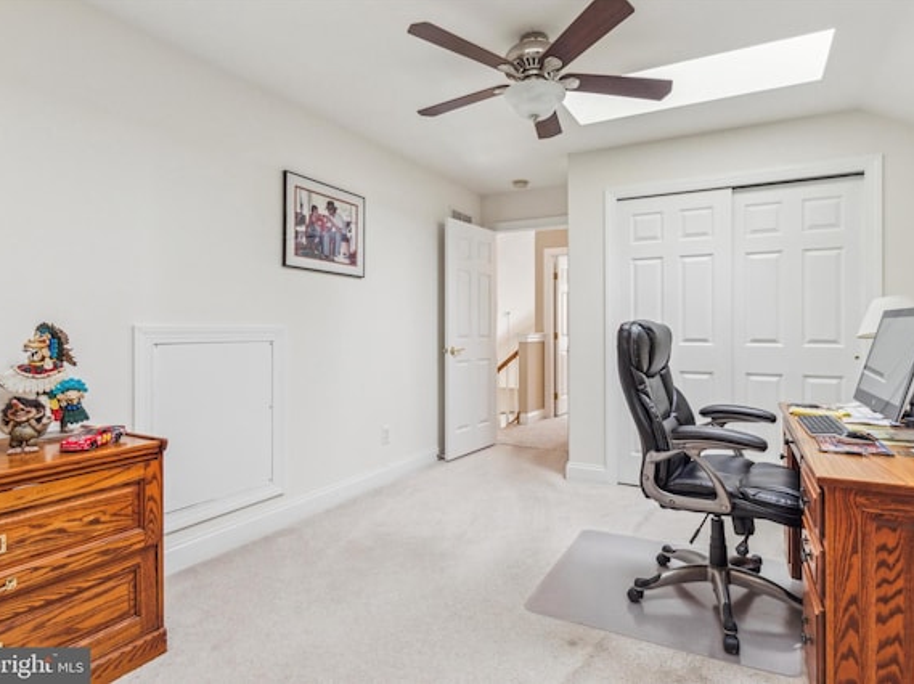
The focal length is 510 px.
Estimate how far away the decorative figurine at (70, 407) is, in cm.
179.5
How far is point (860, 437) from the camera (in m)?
1.613
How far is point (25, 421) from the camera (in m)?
1.614
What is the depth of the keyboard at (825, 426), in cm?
178.3
